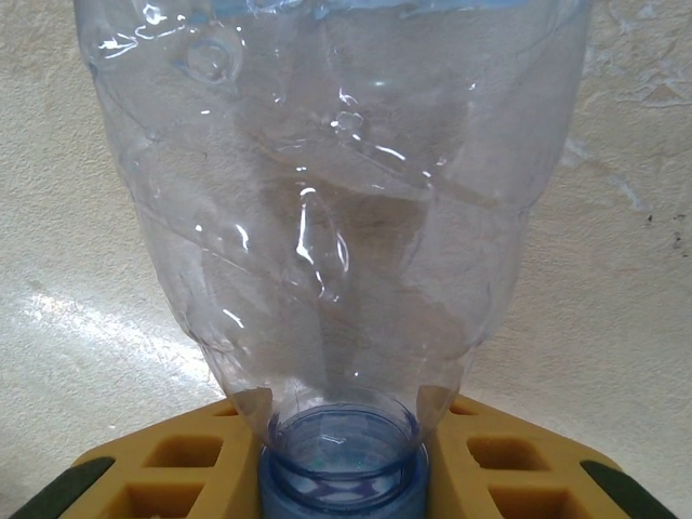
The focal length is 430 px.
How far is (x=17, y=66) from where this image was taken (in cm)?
9.0

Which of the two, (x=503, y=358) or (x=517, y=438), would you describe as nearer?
(x=517, y=438)

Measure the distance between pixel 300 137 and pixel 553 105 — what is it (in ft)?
0.176

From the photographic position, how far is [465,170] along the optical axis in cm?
9.0

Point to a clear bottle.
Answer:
(334, 196)

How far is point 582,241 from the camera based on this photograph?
9.7 centimetres

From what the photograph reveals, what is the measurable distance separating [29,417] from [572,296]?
0.141m

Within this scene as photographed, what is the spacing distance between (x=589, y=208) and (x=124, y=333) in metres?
0.114

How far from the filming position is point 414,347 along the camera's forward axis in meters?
0.099

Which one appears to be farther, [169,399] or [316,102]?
[169,399]

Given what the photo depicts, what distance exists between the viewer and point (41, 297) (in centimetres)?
10.3

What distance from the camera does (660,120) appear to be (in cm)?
9.0

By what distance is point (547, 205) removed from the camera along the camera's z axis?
0.095m

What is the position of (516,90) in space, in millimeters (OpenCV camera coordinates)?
(36, -34, 87)

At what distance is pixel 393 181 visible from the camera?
9.1cm

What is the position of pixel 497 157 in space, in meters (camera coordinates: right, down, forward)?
(0.033, -0.021, 0.090)

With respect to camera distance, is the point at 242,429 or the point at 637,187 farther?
the point at 637,187
